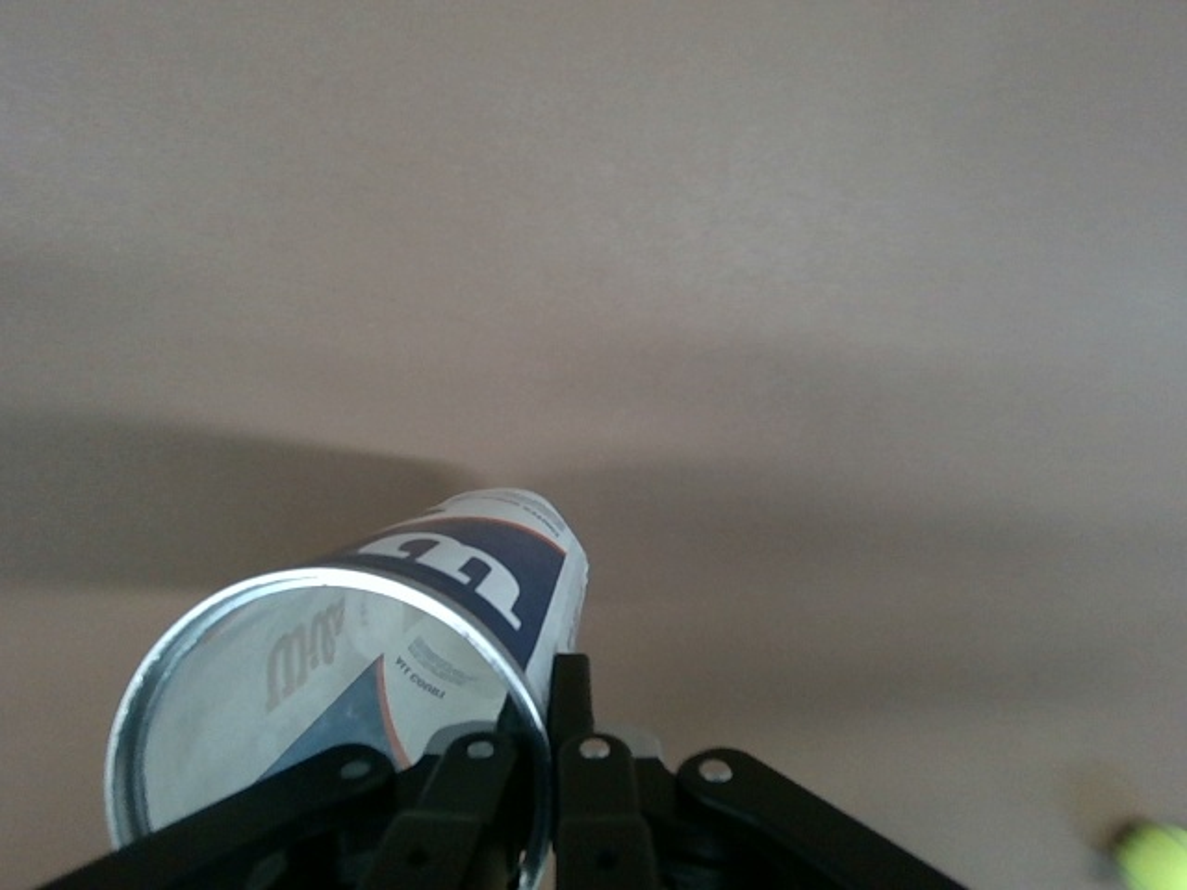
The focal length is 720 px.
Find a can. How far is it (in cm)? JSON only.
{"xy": [394, 644], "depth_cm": 22.9}
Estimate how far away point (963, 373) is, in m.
0.44
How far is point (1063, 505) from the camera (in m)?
0.49
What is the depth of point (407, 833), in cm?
9.1
